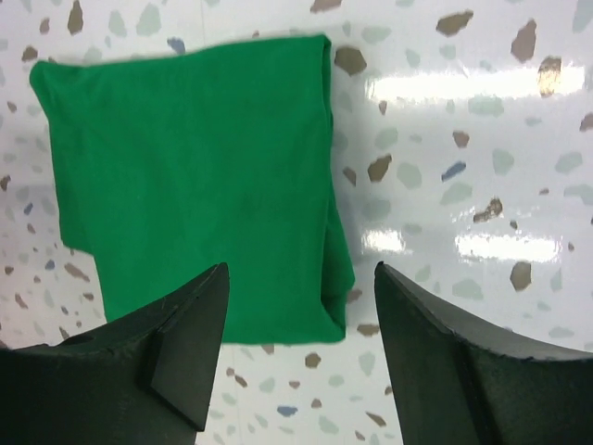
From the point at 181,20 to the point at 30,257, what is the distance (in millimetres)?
280

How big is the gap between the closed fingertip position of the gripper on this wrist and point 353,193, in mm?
114

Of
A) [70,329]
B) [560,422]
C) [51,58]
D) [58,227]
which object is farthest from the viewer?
[70,329]

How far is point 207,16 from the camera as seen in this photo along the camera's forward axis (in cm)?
24.7

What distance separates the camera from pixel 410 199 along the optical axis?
240mm

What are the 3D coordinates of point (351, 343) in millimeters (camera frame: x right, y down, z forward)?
(37, 89, 281)

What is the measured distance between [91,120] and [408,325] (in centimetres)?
26.4

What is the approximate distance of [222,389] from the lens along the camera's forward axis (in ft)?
1.093

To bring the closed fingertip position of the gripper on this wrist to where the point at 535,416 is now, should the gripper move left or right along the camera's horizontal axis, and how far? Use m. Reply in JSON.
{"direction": "right", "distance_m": 0.034}

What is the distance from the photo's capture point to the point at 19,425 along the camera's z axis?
0.147 ft

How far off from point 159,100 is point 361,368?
0.244 meters

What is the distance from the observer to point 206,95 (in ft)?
0.746

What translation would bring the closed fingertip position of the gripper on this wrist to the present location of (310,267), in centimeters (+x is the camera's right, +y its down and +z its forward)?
(0.6, 0.9, 9.9)

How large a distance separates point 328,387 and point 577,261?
0.654 feet

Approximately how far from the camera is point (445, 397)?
7.5 centimetres

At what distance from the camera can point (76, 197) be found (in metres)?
0.299

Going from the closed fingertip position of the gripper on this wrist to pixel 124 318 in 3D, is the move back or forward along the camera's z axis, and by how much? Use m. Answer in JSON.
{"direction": "back", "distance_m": 0.060}

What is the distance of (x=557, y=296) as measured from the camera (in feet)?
0.749

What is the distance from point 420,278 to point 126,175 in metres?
0.230

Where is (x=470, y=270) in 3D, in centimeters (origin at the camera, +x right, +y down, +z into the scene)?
(11.0, 2.8, 24.0)

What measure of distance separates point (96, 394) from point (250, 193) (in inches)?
7.93

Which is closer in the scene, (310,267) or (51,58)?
(310,267)

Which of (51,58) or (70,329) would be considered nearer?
(51,58)

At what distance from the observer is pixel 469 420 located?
65 mm

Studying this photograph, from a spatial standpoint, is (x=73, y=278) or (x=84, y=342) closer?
(x=84, y=342)

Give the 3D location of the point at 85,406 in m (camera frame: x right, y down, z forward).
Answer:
(-0.034, 0.028, 0.056)

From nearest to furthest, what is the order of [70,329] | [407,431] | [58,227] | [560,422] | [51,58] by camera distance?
[560,422] < [407,431] < [51,58] < [58,227] < [70,329]
